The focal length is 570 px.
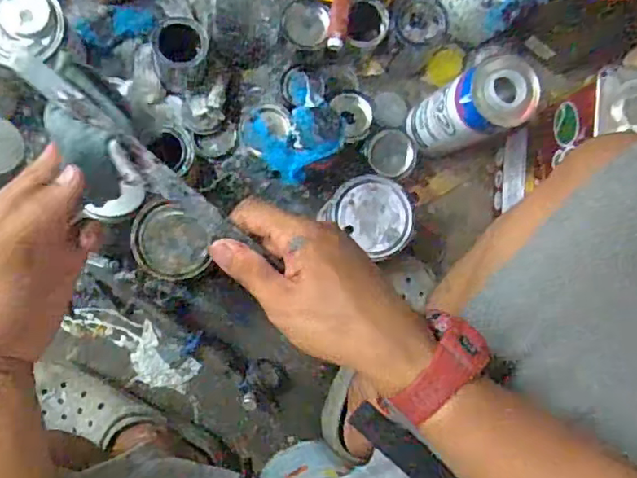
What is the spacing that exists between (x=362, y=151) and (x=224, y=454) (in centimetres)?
44.6

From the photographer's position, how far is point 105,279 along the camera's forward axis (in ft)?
2.24

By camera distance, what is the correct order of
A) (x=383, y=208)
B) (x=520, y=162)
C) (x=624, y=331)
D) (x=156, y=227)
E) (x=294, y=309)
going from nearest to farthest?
(x=294, y=309) < (x=624, y=331) < (x=156, y=227) < (x=383, y=208) < (x=520, y=162)

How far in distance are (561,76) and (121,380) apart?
70.5 cm

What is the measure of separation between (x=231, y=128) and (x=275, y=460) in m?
0.46

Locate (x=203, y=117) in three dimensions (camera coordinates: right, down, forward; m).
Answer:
(-0.161, -0.168, 0.785)

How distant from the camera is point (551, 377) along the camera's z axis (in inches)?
16.33

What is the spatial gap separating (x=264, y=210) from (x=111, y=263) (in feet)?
1.24

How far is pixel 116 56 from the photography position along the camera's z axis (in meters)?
0.77

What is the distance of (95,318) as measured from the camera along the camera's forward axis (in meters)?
0.77

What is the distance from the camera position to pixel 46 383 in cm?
69.1

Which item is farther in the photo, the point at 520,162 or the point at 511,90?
the point at 520,162

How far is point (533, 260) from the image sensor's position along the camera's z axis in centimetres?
43.2

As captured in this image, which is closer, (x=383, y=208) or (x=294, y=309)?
(x=294, y=309)

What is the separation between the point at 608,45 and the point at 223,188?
1.722 feet

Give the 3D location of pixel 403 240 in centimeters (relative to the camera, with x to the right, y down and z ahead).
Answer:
(10.2, 0.2, 70.7)

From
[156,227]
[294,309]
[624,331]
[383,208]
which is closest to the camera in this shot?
[294,309]

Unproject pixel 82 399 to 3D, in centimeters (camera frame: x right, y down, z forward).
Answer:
(-30.2, 20.5, 70.3)

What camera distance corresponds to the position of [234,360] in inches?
30.12

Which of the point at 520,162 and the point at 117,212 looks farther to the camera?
the point at 520,162

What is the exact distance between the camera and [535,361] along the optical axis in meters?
0.42

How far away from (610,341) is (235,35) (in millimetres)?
604

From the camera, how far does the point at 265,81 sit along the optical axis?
2.574 feet
